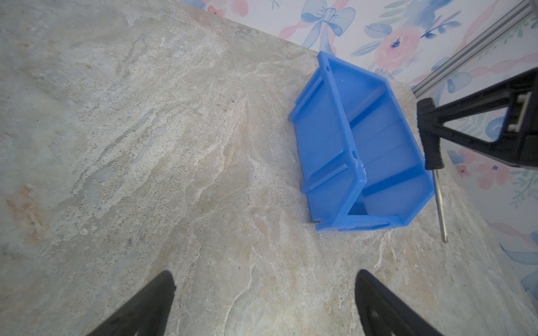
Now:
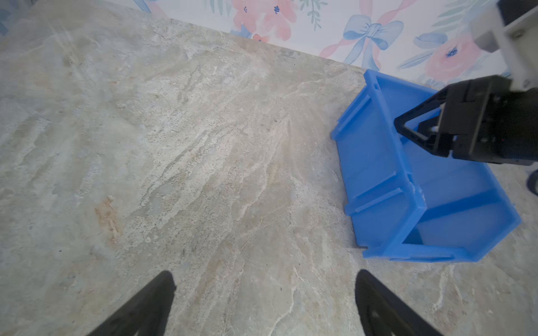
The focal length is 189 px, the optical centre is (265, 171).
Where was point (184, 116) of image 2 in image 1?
[125, 92]
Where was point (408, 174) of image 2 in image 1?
[353, 151]
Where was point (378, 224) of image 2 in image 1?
[328, 199]
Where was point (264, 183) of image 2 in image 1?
[221, 165]
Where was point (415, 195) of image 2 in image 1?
[358, 169]
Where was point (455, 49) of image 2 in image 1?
[398, 40]
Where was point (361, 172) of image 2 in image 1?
[315, 152]
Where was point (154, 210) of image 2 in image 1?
[90, 198]
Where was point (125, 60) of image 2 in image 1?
[40, 18]
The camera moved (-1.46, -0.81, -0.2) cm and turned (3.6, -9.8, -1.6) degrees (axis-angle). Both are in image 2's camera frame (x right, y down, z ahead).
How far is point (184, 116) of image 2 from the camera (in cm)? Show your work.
In image 1: (125, 92)
Lens distortion: small
With the camera's turn undone = (125, 92) rotated by (-3.6, 9.8, 1.6) degrees = (174, 110)
Parallax in x = 174 − 184 = -10 px
Pixels from centre = 174 − 265 = -91 px
Depth = (focal length × move right − pixels from centre × move ahead) ÷ parallax = (189 × (-1.46) − (-91) × (-0.2)) ÷ (-10) = (-275.94 − 18.2) ÷ (-10) = -294.14 ÷ (-10) = 29.4 cm
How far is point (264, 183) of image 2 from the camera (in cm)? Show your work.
In image 1: (221, 165)
Lens distortion: small
With the camera's turn undone = (221, 165) rotated by (-3.6, 9.8, 1.6) degrees = (254, 176)
Parallax in x = 254 − 264 = -10 px
Pixels from centre = 254 − 265 = -11 px
Depth = (focal length × move right − pixels from centre × move ahead) ÷ parallax = (189 × (-1.46) − (-11) × (-0.2)) ÷ (-10) = (-275.94 − 2.2) ÷ (-10) = -278.14 ÷ (-10) = 27.8 cm
